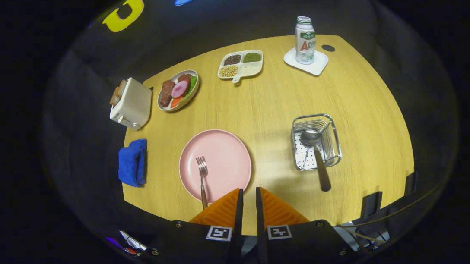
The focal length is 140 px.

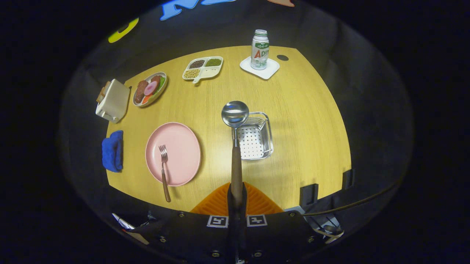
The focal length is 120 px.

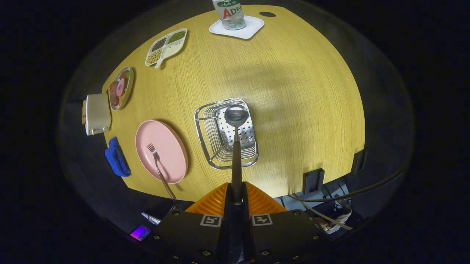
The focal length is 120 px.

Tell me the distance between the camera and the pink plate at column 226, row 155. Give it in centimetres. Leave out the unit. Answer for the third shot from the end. 33.0
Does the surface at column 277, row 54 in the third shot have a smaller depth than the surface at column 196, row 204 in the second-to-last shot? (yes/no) yes
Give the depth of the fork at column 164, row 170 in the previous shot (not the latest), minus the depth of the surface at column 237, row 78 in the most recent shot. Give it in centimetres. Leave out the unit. 5.1
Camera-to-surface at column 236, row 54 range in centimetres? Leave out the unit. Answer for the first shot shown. 46.3
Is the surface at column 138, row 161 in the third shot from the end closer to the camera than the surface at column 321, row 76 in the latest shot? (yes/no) no
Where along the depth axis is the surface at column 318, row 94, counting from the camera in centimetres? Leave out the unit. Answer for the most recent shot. 20.7
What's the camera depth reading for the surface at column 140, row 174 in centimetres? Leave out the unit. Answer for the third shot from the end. 37.9
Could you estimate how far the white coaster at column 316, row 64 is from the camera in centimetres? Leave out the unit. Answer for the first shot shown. 34.0
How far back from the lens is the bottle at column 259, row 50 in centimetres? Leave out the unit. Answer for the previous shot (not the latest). 28.9
